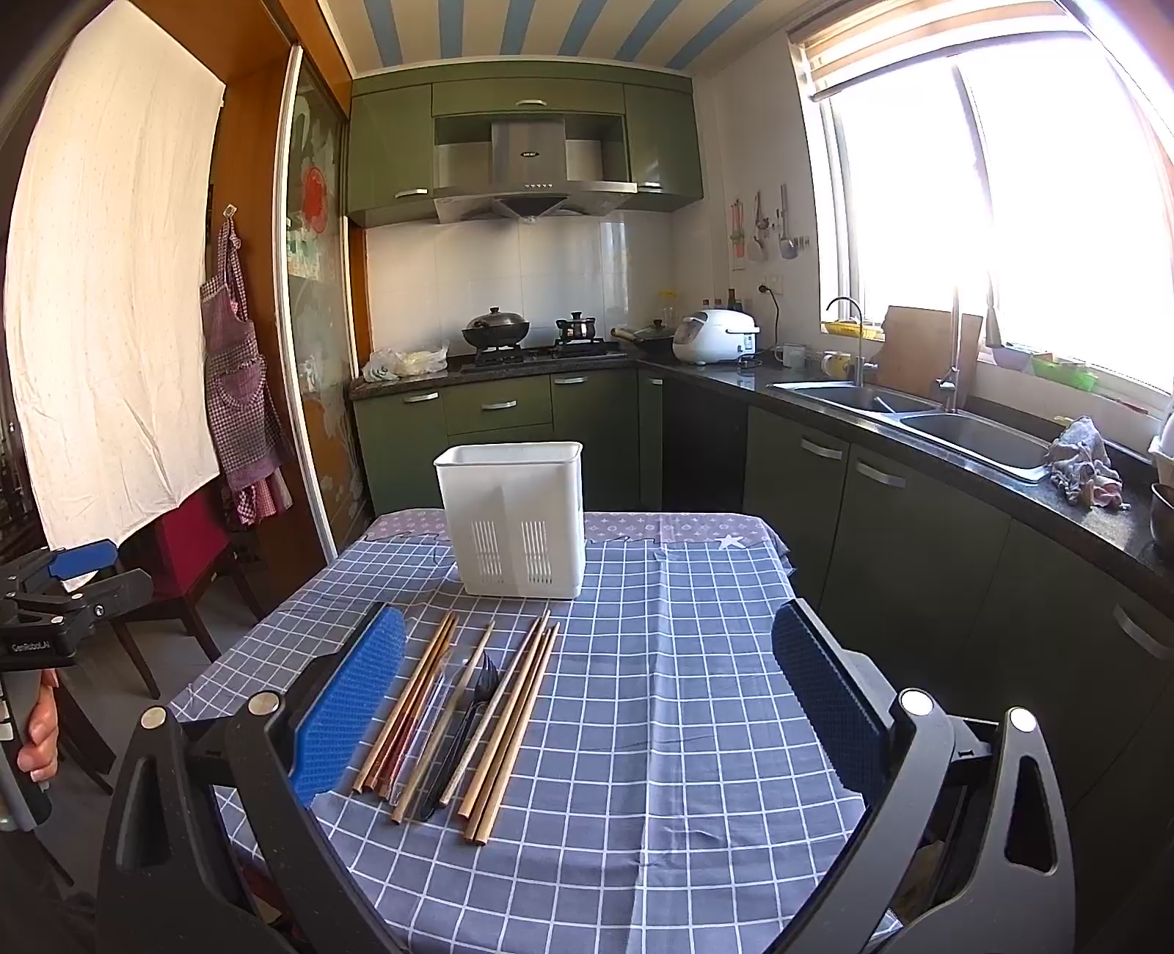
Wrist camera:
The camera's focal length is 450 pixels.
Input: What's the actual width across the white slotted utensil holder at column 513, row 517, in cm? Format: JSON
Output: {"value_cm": 14}
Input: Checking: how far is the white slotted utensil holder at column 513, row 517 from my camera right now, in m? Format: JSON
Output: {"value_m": 0.44}
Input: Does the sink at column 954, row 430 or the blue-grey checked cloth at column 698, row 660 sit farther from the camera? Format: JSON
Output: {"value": "sink"}
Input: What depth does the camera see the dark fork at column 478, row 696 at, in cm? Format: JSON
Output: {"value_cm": 34}
